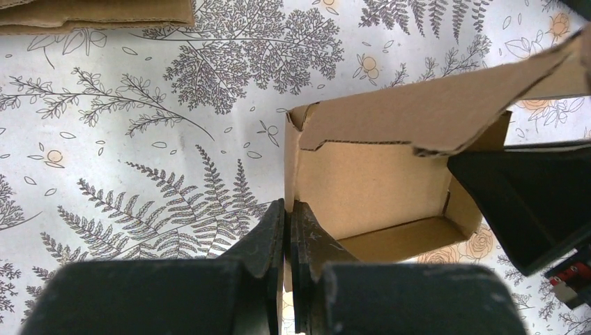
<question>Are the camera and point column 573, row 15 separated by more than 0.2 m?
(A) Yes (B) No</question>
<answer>A</answer>
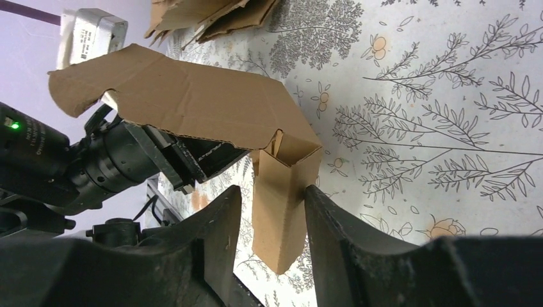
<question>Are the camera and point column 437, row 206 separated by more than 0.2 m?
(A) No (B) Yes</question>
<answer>A</answer>
